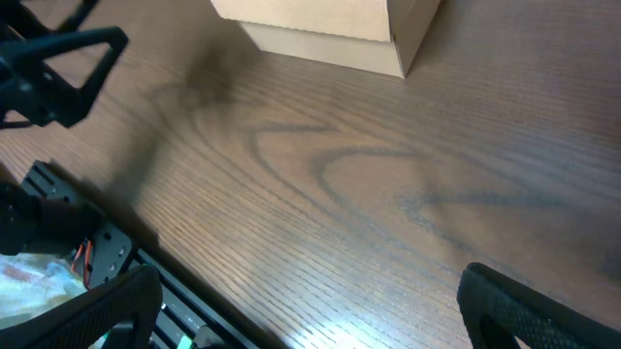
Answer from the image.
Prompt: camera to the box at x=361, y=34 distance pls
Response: 25.6 cm

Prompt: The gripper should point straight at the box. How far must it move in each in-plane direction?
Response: Right 4.3 cm and up 6.8 cm

